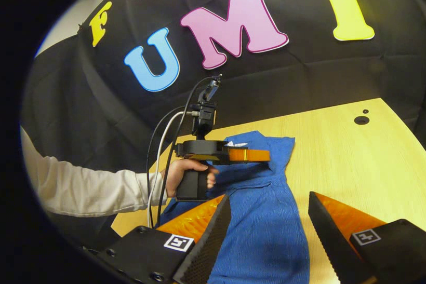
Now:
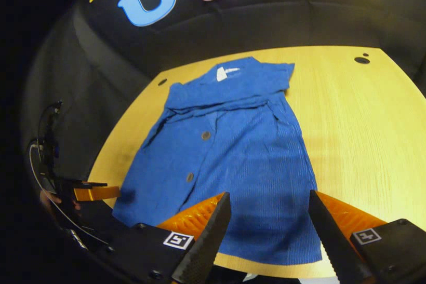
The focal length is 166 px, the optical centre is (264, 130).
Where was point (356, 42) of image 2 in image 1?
[355, 97]
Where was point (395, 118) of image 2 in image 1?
[389, 184]
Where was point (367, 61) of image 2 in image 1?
[366, 119]
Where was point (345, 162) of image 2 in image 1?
hidden
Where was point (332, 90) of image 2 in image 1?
[330, 163]
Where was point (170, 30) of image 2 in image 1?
[180, 99]
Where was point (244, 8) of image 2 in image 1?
[244, 77]
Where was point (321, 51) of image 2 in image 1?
[321, 115]
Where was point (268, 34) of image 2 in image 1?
[270, 103]
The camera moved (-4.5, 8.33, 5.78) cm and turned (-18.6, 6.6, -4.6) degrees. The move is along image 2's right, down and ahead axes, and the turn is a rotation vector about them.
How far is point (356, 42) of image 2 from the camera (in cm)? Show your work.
Match in image 1: (355, 97)
Lens distortion: too large to triangulate
Estimated depth ~ 50.2 cm
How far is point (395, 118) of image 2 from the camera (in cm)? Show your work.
Match in image 1: (389, 184)
Lens distortion: too large to triangulate
Estimated depth ~ 27.1 cm
